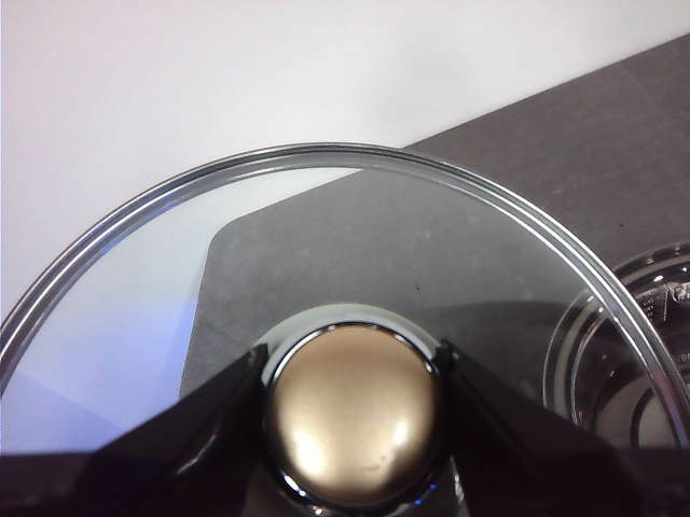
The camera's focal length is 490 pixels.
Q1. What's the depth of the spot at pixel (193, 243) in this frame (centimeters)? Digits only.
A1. 73

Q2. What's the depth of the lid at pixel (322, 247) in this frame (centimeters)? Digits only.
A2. 71

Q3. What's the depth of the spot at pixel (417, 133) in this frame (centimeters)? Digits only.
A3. 78

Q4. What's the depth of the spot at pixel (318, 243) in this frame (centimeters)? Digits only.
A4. 72

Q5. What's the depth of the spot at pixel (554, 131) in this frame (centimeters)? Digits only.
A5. 69

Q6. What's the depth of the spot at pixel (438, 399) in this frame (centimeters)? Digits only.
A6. 11

